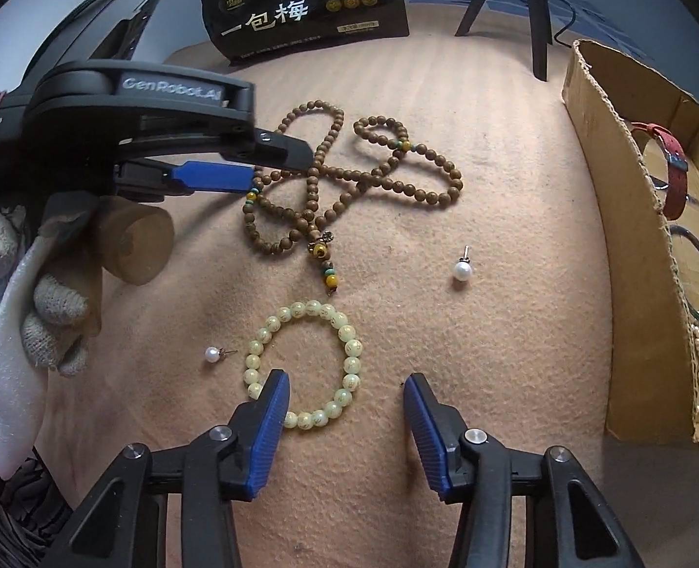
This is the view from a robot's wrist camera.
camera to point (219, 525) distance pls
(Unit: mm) ~40 millimeters
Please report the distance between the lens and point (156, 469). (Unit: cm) ~5.6 centimeters
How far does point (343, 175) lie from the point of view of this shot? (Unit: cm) ~16.9 centimeters
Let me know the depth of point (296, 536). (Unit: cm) ~10.2 centimeters
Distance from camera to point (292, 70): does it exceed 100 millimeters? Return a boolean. True
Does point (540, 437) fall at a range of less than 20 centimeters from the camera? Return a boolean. True
